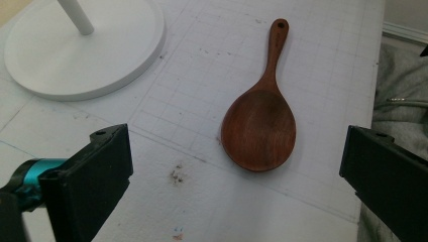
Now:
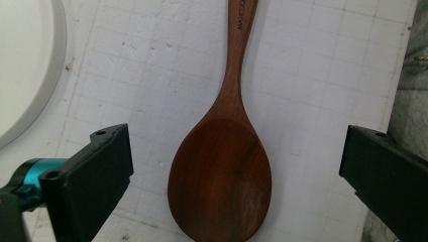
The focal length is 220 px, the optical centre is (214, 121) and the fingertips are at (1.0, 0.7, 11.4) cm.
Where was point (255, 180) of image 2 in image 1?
[284, 129]
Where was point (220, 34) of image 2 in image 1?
[262, 52]
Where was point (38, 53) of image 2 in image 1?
[148, 45]
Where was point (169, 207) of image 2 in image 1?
[219, 145]
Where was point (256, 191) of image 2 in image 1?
[285, 136]
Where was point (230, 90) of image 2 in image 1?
[269, 75]
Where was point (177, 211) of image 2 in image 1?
[226, 144]
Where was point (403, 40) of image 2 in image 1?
[374, 69]
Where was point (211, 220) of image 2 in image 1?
[251, 153]
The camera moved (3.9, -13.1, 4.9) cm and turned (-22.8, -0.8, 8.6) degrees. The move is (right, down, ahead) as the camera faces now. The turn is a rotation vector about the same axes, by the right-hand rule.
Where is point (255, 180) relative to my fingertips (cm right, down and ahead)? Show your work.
Match in image 1: (284, 129)
Lens distortion: small
Corrected for the turn = (284, 129) rotated by (22.8, 0.8, -8.6) degrees = (287, 26)
Disparity in y = 26 - 180 = -154 px
Pixels from centre = 26 - 121 = -95 px
Depth = (focal length * move down - pixels from centre * move ahead) / disparity = (220 * (-13.1) - (-95) * 4.9) / (-154) = (-2882 - (-465.5)) / (-154) = -2416.5 / (-154) = 15.7 cm
Right of the camera = (x - centre x) * depth / focal length = (255 - 214) * 15.7 / 220 = 2.9 cm
Down from the camera = (y - centre y) * depth / focal length = (180 - 121) * 15.7 / 220 = 4.2 cm
From the fingertips = (right, down, depth) - fingertips = (2.9, 4.2, 15.7) - (1.0, 0.7, 11.4) = (1.9, 3.5, 4.3) cm
Would closing now pinch that exact spot? no
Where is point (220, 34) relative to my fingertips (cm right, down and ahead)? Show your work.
Match in image 1: (262, 52)
Lens distortion: small
Corrected for the turn = (262, 52) rotated by (22.8, 0.8, -8.6) degrees = (257, -75)
Disparity in y = -75 - 34 = -109 px
Pixels from centre = -75 - 121 = -196 px
Depth = (focal length * move down - pixels from centre * move ahead) / disparity = (220 * (-13.1) - (-196) * 4.9) / (-109) = (-2882 - (-960.4)) / (-109) = -1921.6 / (-109) = 17.6 cm
Right of the camera = (x - centre x) * depth / focal length = (220 - 214) * 17.6 / 220 = 0.5 cm
Down from the camera = (y - centre y) * depth / focal length = (34 - 121) * 17.6 / 220 = -7.0 cm
From the fingertips = (right, down, depth) - fingertips = (0.5, -7.0, 17.6) - (1.0, 0.7, 11.4) = (-0.5, -7.7, 6.2) cm
Would closing now pinch that exact spot? no
